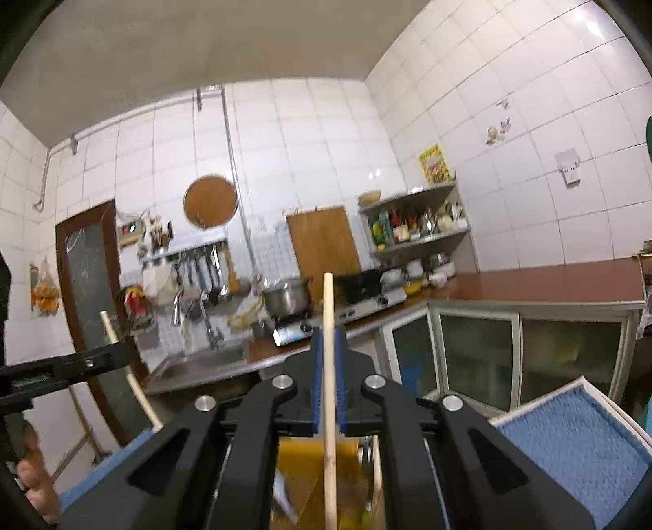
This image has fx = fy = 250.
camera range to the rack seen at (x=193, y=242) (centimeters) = 136
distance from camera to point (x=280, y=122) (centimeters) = 167
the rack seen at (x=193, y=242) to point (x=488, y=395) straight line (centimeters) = 185
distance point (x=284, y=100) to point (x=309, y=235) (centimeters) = 117
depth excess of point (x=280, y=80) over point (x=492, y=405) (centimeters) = 79
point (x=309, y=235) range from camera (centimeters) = 166
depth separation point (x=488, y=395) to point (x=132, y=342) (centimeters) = 28
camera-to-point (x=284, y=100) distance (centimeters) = 170
